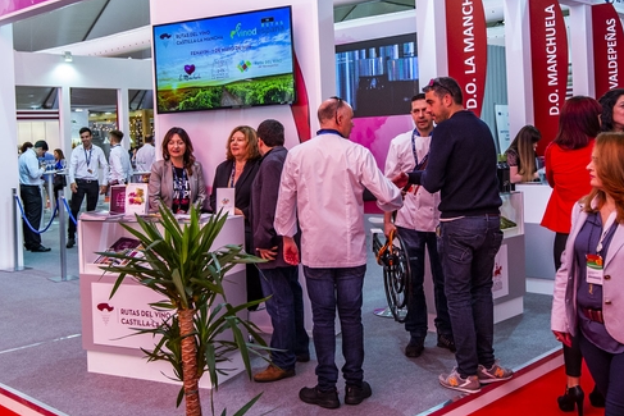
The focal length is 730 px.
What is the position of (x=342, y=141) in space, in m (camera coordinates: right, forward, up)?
(0.14, 3.29, 0.31)

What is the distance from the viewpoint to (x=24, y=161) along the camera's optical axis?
27.8 feet

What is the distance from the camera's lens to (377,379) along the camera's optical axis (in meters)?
3.75

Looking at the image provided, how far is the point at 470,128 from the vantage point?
3370 mm

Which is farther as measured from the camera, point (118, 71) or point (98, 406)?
point (118, 71)

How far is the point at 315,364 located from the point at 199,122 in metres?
1.78

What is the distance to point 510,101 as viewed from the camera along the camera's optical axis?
6.70 metres

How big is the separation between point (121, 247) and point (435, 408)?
1.78 metres

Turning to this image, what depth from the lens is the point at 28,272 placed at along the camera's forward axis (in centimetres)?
724

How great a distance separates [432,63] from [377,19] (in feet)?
19.0

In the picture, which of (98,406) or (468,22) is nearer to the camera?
(98,406)

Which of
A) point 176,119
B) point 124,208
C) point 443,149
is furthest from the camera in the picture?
point 176,119

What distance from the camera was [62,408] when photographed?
11.2 ft

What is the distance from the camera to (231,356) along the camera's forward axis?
388cm

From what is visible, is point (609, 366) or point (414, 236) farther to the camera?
point (414, 236)

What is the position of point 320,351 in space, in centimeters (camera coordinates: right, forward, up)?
(3, 337, -65)

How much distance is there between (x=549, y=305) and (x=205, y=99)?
9.24 feet

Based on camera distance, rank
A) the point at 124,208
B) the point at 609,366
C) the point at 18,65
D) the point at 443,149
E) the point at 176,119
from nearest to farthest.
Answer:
the point at 609,366 < the point at 443,149 < the point at 124,208 < the point at 176,119 < the point at 18,65

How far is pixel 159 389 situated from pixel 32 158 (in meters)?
5.66

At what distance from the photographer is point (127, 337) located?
12.5 ft

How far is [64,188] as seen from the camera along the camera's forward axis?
454 inches

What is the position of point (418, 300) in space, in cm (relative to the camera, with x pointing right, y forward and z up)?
(60, 424, -52)

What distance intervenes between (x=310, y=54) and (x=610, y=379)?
267cm
